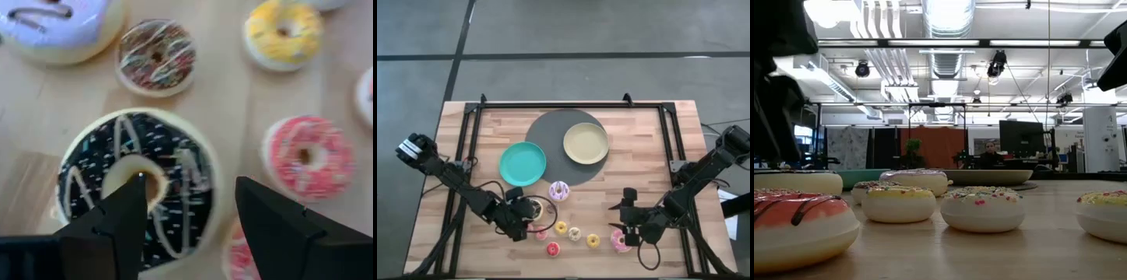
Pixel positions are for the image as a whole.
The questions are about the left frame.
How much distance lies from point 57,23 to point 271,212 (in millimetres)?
138

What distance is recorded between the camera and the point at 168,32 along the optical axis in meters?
0.148

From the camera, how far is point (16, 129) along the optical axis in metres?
0.143

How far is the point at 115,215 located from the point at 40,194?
9.3 cm

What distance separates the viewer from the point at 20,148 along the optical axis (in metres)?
0.140

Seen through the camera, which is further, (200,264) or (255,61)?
(255,61)

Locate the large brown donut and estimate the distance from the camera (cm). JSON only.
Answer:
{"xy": [182, 187], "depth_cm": 11.0}

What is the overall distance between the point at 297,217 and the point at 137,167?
69 mm

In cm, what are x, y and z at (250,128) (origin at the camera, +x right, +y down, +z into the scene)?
(3.9, -0.7, 15.7)

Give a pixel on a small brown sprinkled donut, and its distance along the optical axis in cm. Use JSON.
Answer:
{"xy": [157, 57], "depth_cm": 14.4}

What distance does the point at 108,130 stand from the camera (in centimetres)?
11.6

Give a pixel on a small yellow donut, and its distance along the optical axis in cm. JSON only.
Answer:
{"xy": [281, 31], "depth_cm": 16.2}

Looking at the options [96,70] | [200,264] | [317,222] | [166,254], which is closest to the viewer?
[317,222]

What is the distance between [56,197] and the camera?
13.6cm

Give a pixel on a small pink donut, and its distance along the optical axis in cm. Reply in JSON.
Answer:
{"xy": [308, 158], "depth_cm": 14.5}

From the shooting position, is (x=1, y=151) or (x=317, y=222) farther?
(x=1, y=151)

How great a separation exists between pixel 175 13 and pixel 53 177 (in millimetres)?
133

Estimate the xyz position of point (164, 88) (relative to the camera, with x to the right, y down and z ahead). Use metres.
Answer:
(-0.013, -0.029, 0.142)

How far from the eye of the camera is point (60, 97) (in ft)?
0.493

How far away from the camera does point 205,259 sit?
5.34 inches

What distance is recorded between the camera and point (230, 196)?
146mm
